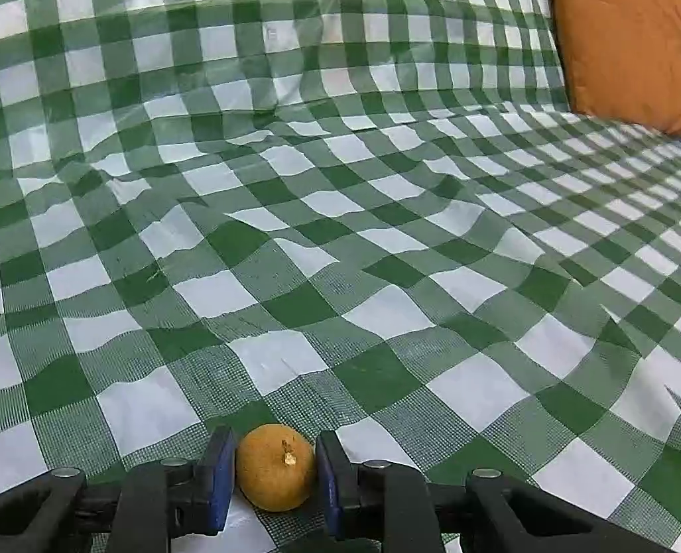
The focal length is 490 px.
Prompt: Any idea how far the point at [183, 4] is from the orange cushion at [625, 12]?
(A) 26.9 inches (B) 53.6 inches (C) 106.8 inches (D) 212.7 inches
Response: A

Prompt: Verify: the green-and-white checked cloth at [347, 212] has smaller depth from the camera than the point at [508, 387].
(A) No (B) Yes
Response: A

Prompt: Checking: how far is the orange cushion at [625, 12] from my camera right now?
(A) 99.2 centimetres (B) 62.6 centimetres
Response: B

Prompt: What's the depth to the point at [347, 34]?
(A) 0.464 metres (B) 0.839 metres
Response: A

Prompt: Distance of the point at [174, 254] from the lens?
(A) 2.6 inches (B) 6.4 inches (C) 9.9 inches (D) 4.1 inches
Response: C

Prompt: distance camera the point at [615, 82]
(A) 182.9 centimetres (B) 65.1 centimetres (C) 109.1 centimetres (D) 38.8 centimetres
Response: B

